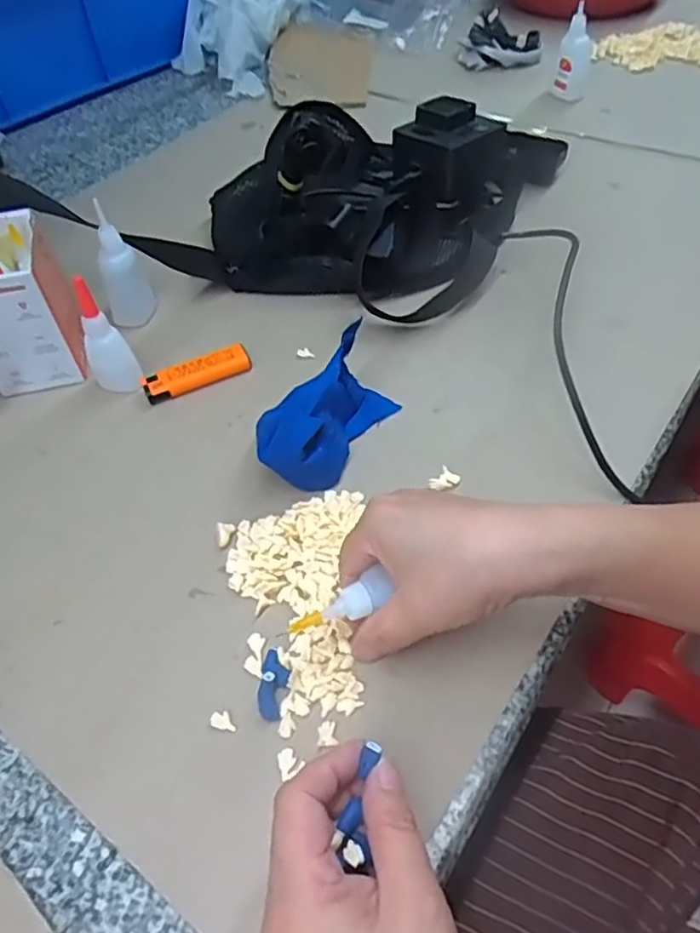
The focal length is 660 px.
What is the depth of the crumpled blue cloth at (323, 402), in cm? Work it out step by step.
Edges: (361, 323), (255, 432)
Real span ≈ 9.8 cm
Span in pixels = √((361 - 255)² + (432 - 323)²) = 152 px
Depth = focal length × real span / span in pixels = 660 × 9.8 / 152 = 42.6 cm
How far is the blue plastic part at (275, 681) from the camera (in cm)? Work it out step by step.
Edges: (277, 650), (265, 721)
Real span ≈ 3.6 cm
Span in pixels = √((277 - 265)² + (721 - 650)²) = 72 px
Depth = focal length × real span / span in pixels = 660 × 3.6 / 72 = 33.0 cm
